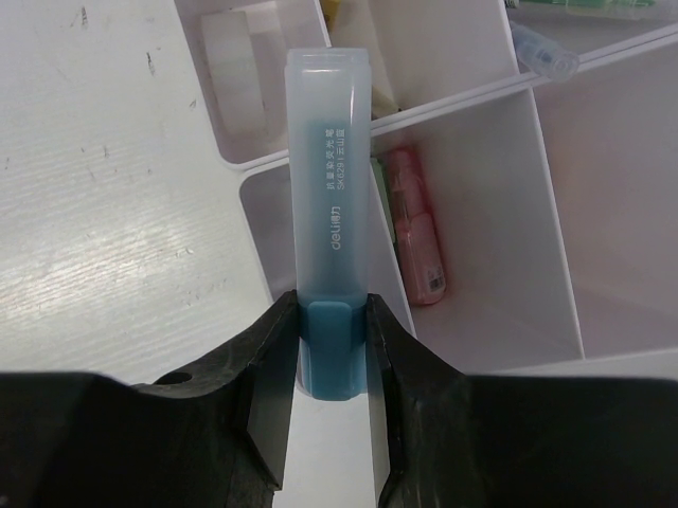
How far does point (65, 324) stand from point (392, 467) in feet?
0.707

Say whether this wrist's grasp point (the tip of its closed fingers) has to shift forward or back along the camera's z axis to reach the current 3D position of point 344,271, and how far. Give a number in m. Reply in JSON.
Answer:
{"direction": "back", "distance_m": 0.023}

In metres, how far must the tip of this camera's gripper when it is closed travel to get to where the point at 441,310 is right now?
0.094

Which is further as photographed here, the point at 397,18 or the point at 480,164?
the point at 397,18

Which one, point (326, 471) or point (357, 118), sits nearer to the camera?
point (357, 118)

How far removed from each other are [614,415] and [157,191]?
0.225m

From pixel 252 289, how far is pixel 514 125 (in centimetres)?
15.6

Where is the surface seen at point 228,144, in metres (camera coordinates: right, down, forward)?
(-0.048, -0.043, 0.166)

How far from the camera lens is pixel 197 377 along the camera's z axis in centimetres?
7.6

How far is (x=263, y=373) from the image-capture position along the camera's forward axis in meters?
0.082

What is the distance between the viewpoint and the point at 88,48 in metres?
0.206

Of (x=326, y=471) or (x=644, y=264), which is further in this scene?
(x=326, y=471)

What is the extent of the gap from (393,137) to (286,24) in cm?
10.4

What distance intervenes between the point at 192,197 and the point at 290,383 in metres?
0.139

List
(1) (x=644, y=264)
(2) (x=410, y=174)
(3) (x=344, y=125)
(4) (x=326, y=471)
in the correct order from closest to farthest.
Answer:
1. (3) (x=344, y=125)
2. (1) (x=644, y=264)
3. (2) (x=410, y=174)
4. (4) (x=326, y=471)

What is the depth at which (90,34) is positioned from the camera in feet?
0.676

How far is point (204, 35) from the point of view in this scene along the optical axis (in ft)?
0.550

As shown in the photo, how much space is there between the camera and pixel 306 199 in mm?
119

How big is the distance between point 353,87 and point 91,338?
7.70 inches

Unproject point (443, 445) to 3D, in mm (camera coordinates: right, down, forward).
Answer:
(10, 20, 42)

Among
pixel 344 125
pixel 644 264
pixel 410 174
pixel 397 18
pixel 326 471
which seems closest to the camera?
pixel 344 125

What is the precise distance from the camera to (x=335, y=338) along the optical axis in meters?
0.133

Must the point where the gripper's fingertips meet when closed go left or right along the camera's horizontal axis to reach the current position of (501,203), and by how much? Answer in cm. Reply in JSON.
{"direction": "right", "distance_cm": 6.3}

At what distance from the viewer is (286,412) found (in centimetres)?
11.1

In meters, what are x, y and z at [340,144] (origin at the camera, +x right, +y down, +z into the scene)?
(-0.002, -0.029, 0.113)

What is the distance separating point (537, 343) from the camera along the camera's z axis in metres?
0.153

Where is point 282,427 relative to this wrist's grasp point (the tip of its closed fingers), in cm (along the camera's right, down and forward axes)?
(-1.1, 2.6, -4.3)
